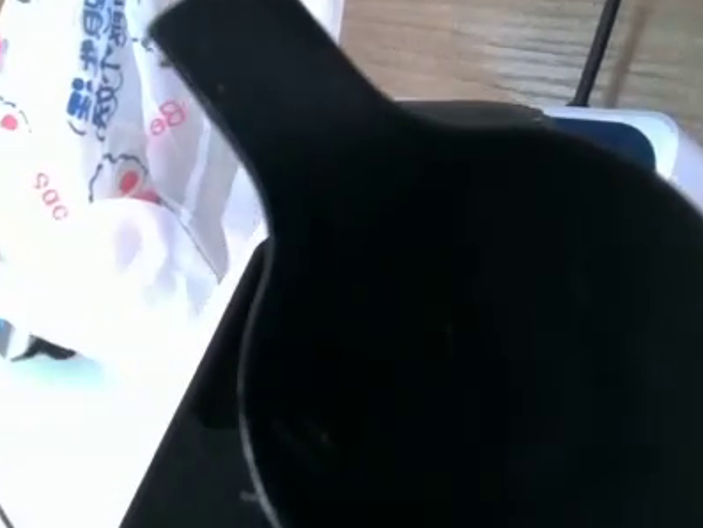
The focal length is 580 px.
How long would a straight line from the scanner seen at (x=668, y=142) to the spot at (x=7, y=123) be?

37.6 cm

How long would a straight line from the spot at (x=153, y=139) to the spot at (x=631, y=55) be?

26.9 cm

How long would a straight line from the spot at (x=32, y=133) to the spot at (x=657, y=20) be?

36.0 cm

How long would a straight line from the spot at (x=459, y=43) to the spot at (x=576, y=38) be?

5.1 cm

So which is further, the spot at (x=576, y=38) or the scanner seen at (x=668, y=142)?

The spot at (x=576, y=38)

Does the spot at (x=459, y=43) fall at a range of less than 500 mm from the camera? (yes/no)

Yes

